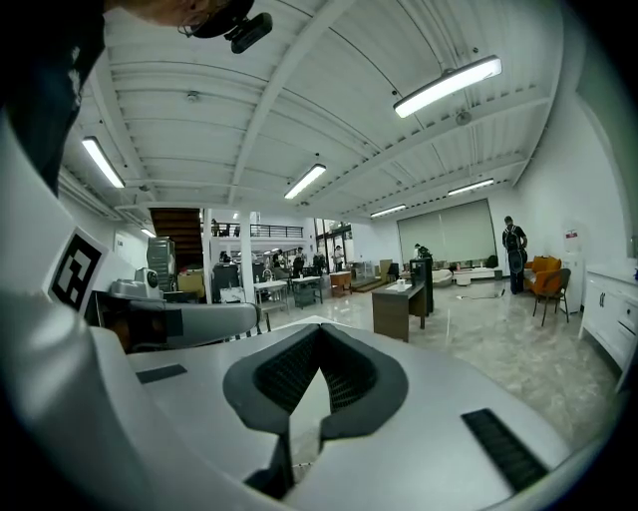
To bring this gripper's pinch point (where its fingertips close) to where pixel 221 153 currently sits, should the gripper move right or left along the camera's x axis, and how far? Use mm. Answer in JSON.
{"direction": "left", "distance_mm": 1540}

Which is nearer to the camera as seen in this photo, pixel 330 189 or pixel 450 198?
pixel 330 189

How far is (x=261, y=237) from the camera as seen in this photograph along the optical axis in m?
4.749

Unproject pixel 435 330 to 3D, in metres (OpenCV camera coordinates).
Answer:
(1.700, 1.190, 1.775)

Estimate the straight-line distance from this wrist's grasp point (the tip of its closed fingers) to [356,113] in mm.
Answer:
2271

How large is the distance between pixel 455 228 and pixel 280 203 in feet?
18.091

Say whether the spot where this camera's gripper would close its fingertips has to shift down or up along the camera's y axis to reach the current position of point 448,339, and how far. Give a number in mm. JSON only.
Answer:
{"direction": "down", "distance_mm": 1119}

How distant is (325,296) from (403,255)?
3267 mm

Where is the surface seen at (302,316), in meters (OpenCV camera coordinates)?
(-0.403, 1.507, 3.267)

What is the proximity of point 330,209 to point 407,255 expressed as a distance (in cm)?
330.7

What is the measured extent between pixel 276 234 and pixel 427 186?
463.2 cm

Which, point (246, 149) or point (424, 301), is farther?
point (424, 301)

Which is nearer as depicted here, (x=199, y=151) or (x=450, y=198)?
(x=199, y=151)

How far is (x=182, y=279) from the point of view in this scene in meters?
2.550

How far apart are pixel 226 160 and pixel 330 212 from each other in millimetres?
3492

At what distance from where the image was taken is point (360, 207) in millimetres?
4947

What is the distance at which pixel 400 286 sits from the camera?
1653mm

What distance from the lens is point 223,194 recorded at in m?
3.183

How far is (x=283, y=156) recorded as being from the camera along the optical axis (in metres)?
2.246

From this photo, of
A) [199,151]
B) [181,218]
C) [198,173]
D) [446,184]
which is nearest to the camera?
[199,151]

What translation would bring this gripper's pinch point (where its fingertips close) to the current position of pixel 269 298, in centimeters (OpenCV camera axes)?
(-149.4, 138.1, 414.8)

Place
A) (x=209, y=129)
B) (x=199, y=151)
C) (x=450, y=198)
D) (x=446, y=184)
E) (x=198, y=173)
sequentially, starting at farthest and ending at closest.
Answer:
1. (x=450, y=198)
2. (x=446, y=184)
3. (x=198, y=173)
4. (x=199, y=151)
5. (x=209, y=129)

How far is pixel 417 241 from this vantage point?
4886mm

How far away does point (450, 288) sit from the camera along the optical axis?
11.711 feet

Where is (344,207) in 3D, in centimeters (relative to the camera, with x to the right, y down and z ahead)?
(79.8, -144.0, 487.9)

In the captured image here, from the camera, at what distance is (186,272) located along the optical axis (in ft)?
9.355

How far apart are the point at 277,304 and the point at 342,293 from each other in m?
2.250
